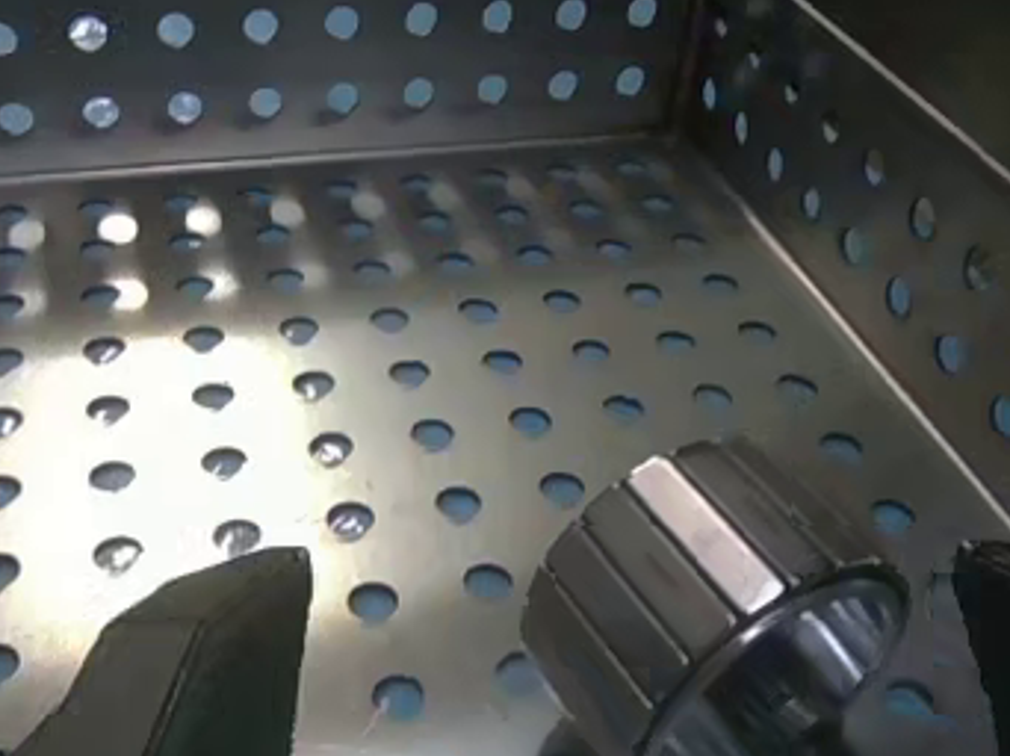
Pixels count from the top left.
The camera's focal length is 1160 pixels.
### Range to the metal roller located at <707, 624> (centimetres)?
10.8 centimetres

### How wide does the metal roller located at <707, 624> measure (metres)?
0.034 metres

